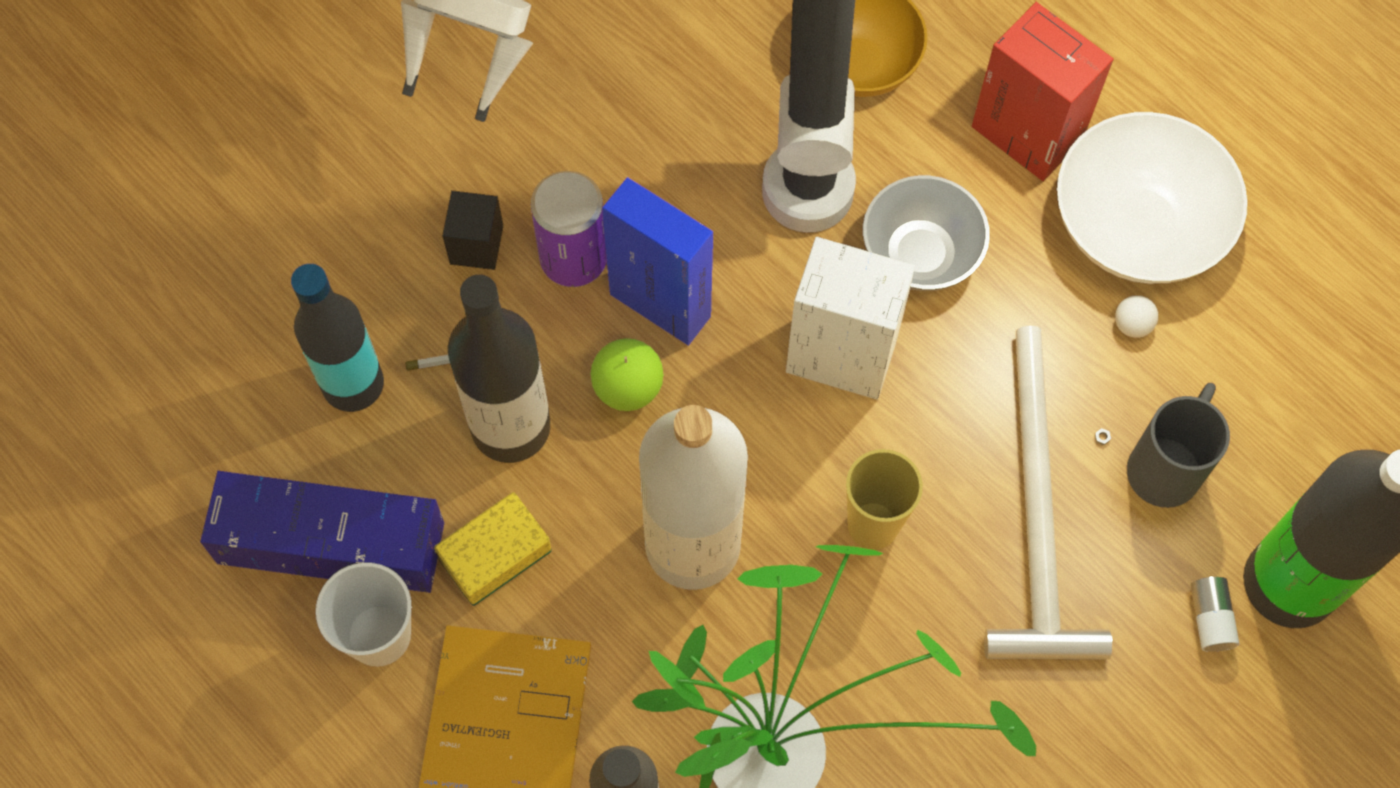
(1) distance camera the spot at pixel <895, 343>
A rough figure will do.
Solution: It's 1.9 m away.
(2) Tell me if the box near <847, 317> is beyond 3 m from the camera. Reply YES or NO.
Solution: NO
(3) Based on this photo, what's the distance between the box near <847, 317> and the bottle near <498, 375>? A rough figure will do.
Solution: Around 0.3 m.
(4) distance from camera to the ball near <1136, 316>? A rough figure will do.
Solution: Close to 1.9 m.
